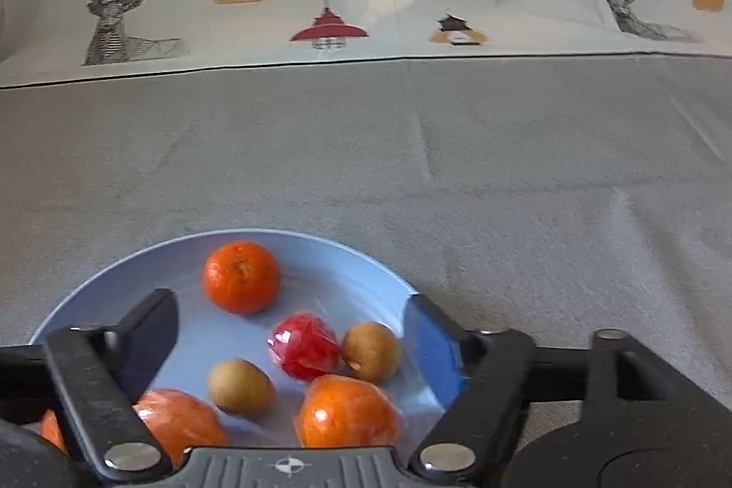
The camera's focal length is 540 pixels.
> Is the breadth of the mandarin smaller than 2.1 cm?
no
> Which one is deeper in the image, the red wrapped fruit at <305, 346> or the mandarin?
The mandarin is further away.
> Of the small brown fruit at <240, 385> and the plate, which one is farther from the camera?
The plate, I'd say.
